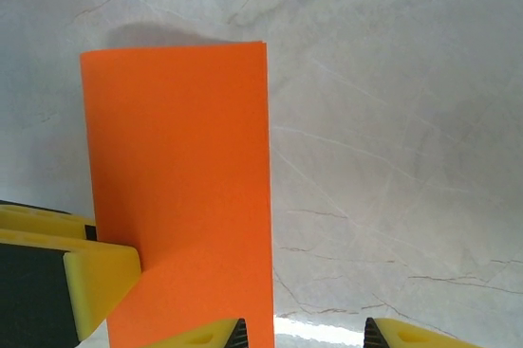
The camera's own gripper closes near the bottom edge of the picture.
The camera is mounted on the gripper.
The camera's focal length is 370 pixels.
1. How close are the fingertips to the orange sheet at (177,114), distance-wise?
11.3 cm
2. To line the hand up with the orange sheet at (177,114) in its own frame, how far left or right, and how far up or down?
left 5.5 cm; up 3.3 cm
